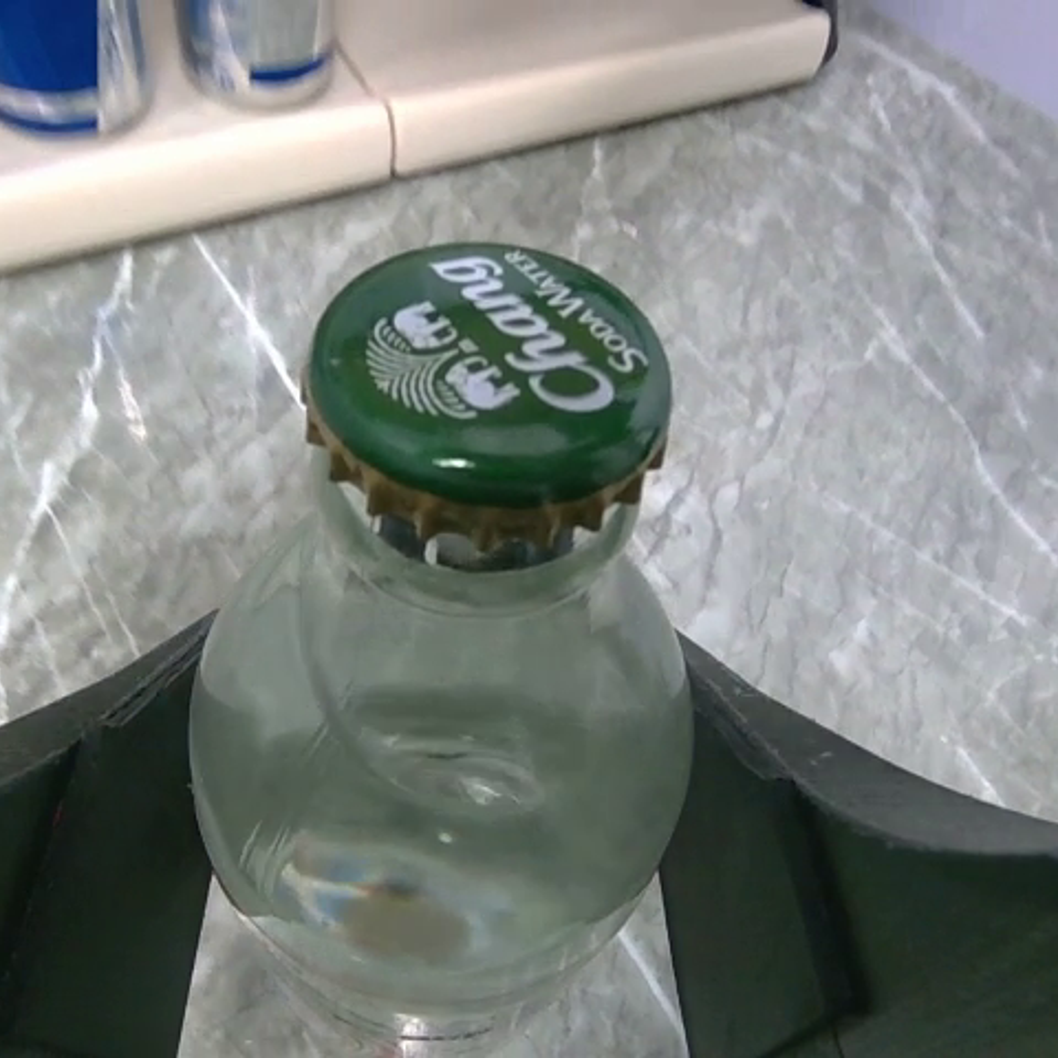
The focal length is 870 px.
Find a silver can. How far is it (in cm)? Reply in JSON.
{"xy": [256, 54], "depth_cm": 27.4}
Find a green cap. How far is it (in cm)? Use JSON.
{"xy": [481, 373], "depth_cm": 7.3}
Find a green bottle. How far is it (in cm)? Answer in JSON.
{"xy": [444, 706], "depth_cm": 9.2}
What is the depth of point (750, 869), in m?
0.09
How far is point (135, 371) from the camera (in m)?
0.27
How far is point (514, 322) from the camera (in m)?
0.08
